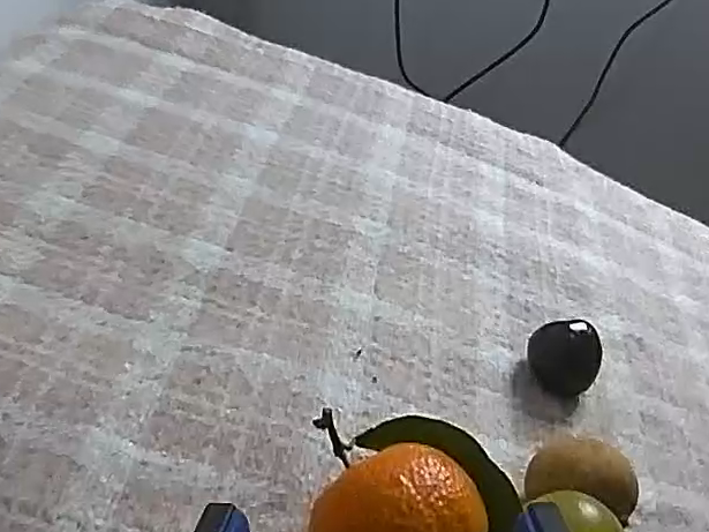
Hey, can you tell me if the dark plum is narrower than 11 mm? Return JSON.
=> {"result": false}
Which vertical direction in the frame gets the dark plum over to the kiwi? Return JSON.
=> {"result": "down"}
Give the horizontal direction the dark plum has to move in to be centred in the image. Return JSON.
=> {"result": "left"}
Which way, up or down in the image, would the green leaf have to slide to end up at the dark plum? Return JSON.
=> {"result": "up"}
